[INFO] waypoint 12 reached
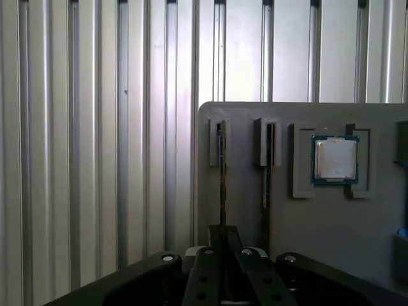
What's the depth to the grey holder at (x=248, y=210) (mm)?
204
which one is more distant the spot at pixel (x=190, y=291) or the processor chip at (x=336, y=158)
processor chip at (x=336, y=158)
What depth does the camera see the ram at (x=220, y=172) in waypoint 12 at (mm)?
192
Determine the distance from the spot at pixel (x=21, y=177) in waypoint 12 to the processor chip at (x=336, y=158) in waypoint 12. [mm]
252
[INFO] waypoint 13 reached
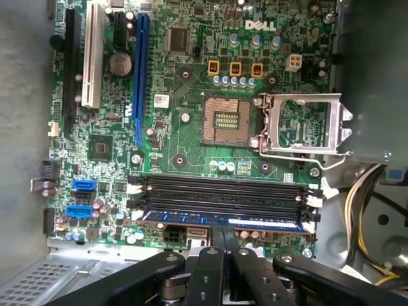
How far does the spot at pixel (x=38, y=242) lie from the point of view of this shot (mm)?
229
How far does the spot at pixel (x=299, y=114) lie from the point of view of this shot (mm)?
218
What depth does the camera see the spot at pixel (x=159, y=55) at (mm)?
220
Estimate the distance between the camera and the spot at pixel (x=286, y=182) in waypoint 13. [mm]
221
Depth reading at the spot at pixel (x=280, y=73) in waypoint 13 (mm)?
217
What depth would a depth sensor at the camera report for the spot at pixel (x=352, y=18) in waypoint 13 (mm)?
203
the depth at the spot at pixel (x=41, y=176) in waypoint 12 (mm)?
205
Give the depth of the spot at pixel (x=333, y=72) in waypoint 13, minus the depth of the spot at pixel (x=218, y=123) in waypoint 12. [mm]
36
